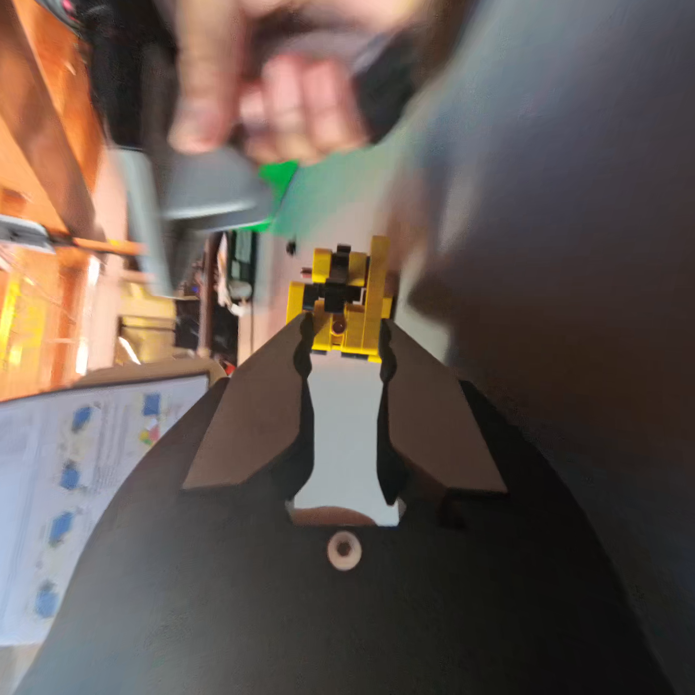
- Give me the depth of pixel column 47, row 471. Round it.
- 15 inches
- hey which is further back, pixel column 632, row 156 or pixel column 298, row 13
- pixel column 298, row 13
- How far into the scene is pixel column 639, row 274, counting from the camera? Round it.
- 3 inches
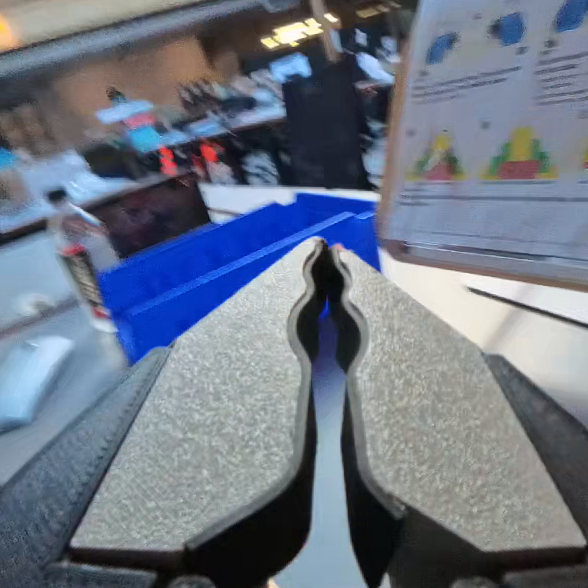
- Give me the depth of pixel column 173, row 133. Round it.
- 169 inches
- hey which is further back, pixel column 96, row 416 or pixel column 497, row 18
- pixel column 497, row 18
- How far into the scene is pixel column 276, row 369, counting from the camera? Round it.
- 4 inches
